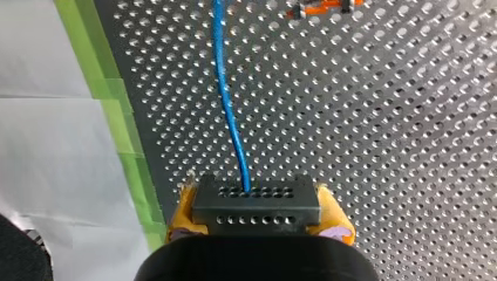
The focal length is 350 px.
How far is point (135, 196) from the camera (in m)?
0.533
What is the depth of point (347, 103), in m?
0.384
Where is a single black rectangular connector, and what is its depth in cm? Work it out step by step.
Pixel: (256, 199)
Edges: (192, 204), (319, 206)
Span in pixels = √((319 − 192)² + (206 − 204)²) = 127 px
Real span ≈ 4.1 cm
Distance from the camera = focal length × real span / span in pixels = 350 × 4.1 / 127 = 11.3 cm
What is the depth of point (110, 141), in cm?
48.7
